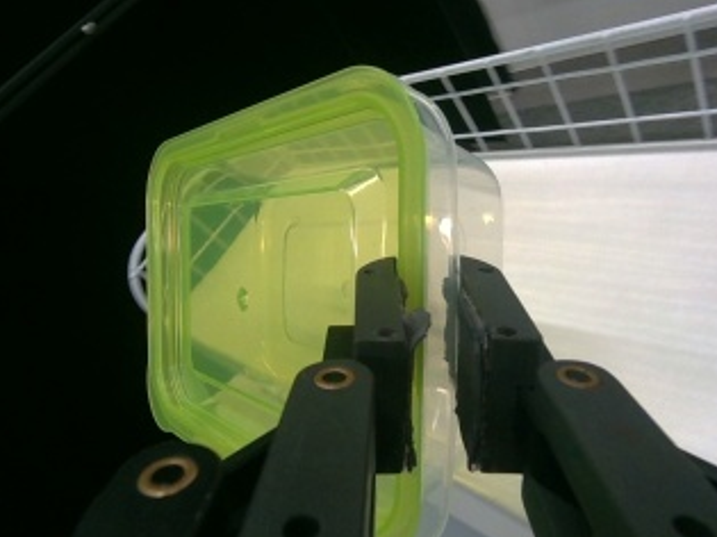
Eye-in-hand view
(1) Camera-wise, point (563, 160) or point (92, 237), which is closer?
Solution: point (563, 160)
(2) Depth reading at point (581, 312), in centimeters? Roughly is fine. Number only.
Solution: 16
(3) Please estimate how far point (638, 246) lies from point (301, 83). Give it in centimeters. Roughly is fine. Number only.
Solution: 120
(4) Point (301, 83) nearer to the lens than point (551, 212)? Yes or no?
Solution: No
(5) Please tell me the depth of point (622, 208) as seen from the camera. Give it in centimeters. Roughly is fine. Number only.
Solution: 18
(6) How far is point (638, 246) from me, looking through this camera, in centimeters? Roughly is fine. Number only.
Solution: 17
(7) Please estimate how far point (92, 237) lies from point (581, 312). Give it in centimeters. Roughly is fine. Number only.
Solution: 109
